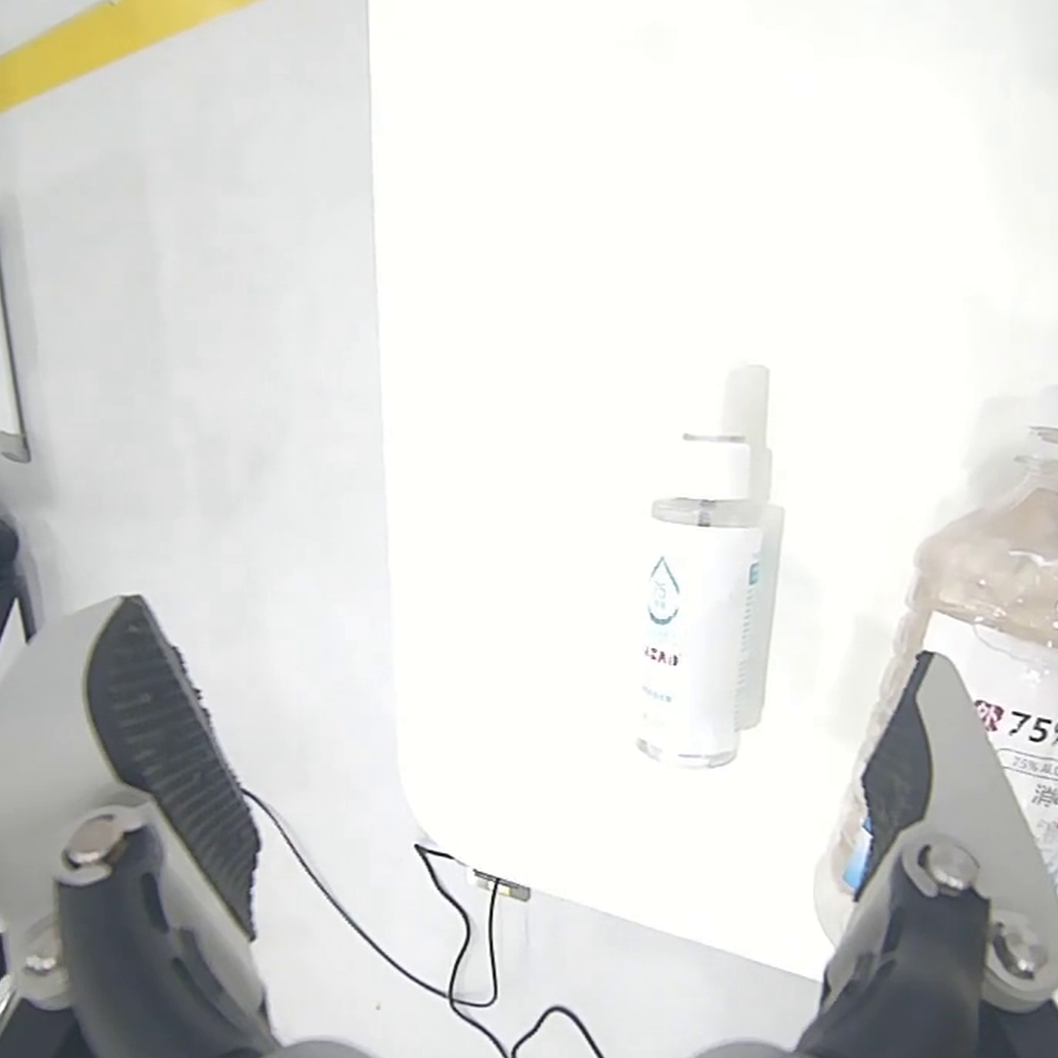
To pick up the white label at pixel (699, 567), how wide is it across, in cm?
3.5 cm.
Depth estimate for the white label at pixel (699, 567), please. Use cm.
24.8 cm.
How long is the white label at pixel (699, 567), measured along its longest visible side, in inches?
3.2 in.
